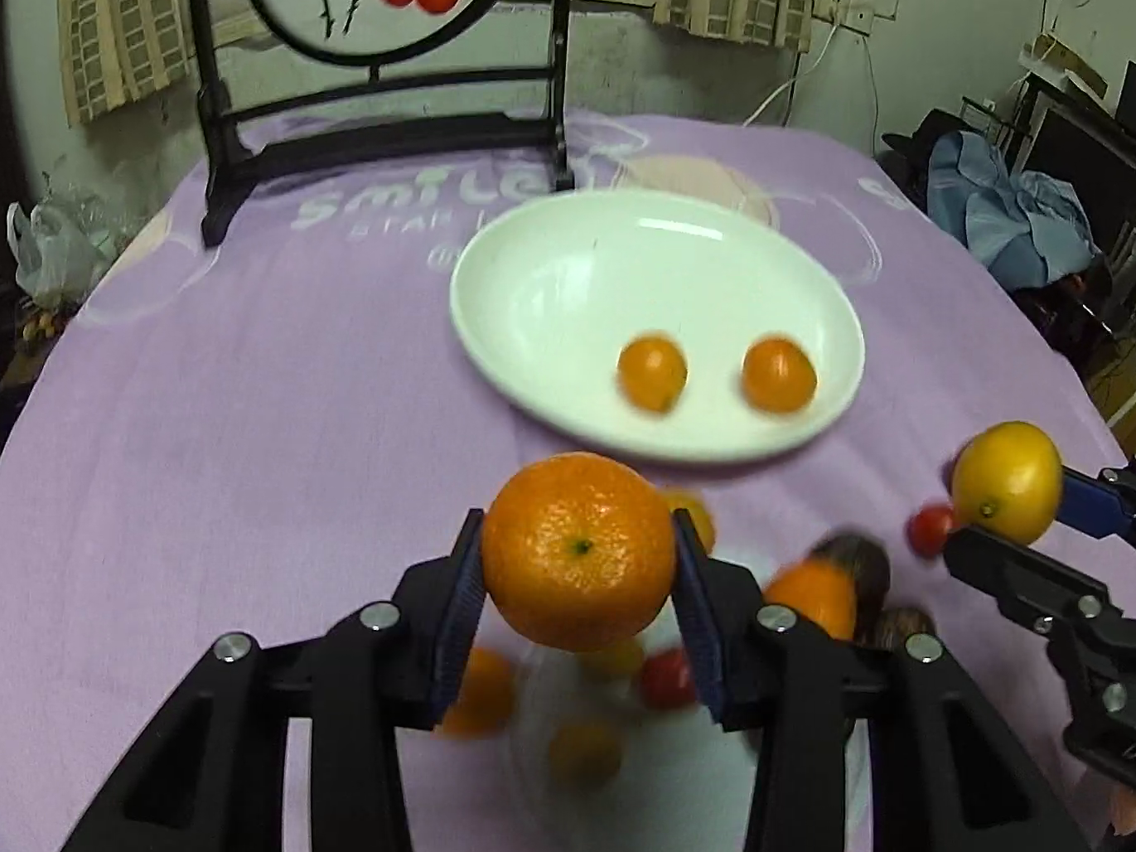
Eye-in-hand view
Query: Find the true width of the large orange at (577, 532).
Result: 40mm
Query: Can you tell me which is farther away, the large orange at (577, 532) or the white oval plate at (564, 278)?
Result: the white oval plate
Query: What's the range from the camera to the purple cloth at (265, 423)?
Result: 245mm
